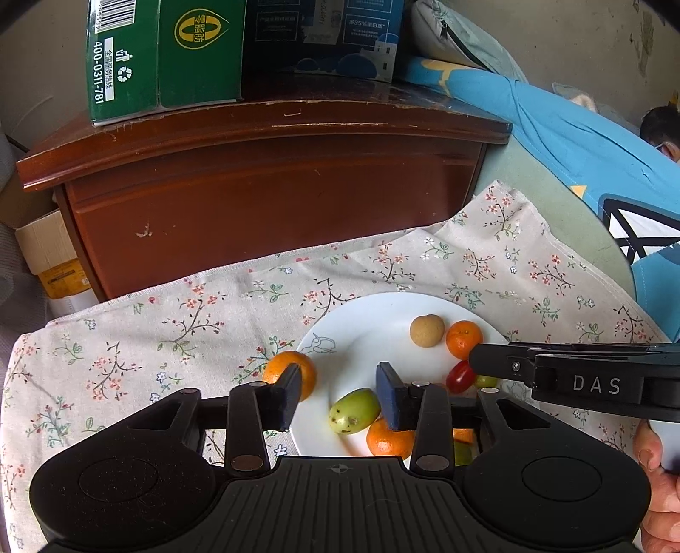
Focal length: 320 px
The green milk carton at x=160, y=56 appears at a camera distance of 14 cm.
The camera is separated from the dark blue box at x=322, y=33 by 35 cm.
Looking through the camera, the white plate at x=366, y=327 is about 26 cm away.
